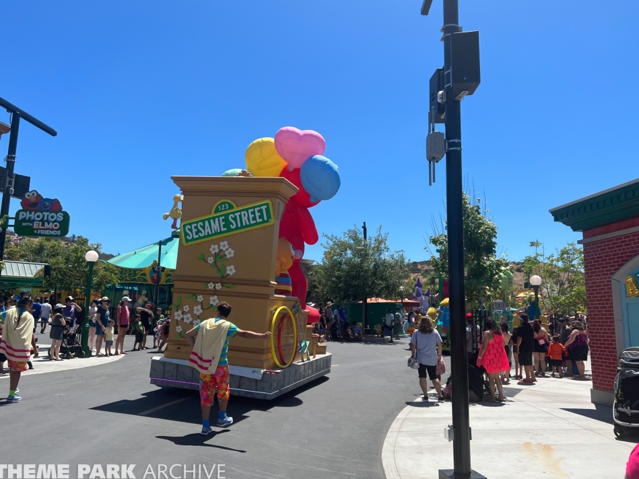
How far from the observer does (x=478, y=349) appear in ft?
33.4

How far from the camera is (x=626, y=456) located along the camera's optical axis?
591 centimetres

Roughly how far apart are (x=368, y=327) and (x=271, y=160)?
20799mm

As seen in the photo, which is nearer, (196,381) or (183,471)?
(183,471)

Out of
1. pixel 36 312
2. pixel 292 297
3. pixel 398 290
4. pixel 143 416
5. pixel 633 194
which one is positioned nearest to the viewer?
pixel 143 416

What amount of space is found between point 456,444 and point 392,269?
24.4m

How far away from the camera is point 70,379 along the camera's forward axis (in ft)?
32.9

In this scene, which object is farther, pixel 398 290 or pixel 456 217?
pixel 398 290

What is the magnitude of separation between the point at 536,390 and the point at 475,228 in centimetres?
413

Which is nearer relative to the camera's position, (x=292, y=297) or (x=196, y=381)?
(x=196, y=381)

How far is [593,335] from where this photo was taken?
374 inches

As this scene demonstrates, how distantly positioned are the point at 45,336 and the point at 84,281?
14.1 metres

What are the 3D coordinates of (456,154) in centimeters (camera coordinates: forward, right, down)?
(514, 142, -88)

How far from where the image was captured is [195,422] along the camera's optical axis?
22.2 feet

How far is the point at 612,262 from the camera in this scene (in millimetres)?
9056

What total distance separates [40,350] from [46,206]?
470 cm

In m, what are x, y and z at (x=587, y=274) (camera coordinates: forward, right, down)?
(9.78, 5.23, 0.69)

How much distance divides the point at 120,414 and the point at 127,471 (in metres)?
2.48

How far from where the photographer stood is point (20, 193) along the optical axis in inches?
577

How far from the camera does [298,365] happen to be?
9.22 m

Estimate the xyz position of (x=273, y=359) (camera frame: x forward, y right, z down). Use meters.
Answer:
(8.11, -0.75, 1.97)

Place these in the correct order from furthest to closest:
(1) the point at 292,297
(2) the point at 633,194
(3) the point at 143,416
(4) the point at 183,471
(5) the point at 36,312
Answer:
1. (5) the point at 36,312
2. (1) the point at 292,297
3. (2) the point at 633,194
4. (3) the point at 143,416
5. (4) the point at 183,471

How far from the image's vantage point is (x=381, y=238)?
1161 inches
